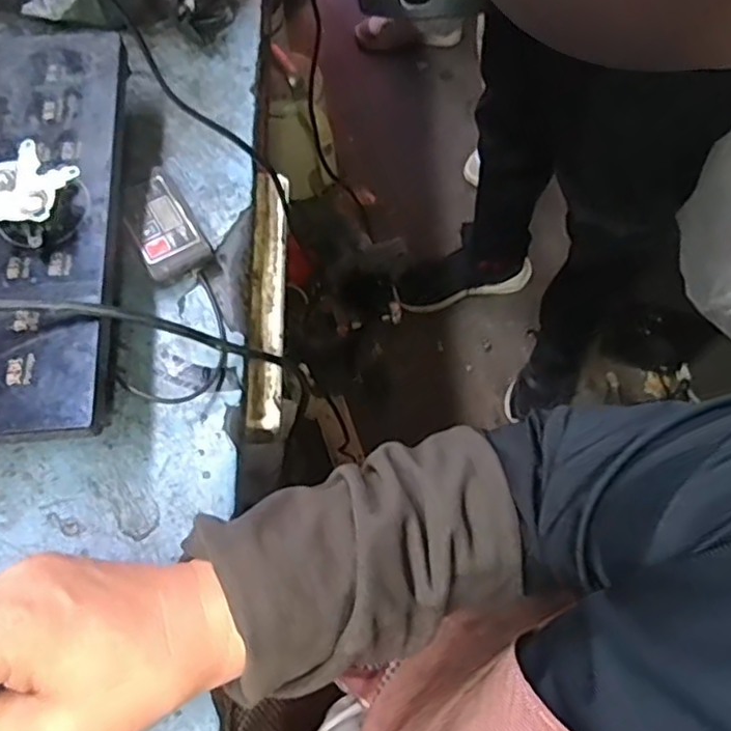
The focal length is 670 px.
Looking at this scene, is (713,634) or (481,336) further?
(481,336)

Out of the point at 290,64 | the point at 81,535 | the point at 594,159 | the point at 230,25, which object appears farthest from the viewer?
the point at 290,64

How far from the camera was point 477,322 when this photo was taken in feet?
4.47

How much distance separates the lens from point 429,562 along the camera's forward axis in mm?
340

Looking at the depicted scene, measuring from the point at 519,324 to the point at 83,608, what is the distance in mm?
1185

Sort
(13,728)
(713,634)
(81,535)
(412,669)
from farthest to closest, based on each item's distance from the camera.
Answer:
(412,669) > (81,535) > (13,728) > (713,634)

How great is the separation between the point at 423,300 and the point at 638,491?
3.524 ft

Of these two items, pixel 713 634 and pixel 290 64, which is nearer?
pixel 713 634

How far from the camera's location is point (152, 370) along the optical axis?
0.44 m

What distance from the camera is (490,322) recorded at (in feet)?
4.47

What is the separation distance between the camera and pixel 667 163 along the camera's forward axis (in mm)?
746

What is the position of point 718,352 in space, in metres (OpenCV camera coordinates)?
(0.623, -0.024, 1.192)

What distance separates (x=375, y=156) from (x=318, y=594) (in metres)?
1.50

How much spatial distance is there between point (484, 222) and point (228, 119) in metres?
0.73

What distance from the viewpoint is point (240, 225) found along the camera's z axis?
0.49m

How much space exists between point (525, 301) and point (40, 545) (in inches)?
44.55

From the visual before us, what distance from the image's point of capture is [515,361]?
134.8 cm

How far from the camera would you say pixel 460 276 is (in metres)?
1.38

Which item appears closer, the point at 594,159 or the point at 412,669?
the point at 412,669

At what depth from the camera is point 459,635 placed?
0.46m

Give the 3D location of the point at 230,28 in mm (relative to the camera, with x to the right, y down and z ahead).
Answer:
(-115, -286, 570)

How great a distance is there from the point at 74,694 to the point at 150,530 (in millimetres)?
140

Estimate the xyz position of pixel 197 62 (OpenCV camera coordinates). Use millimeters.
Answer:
(-139, -250, 553)
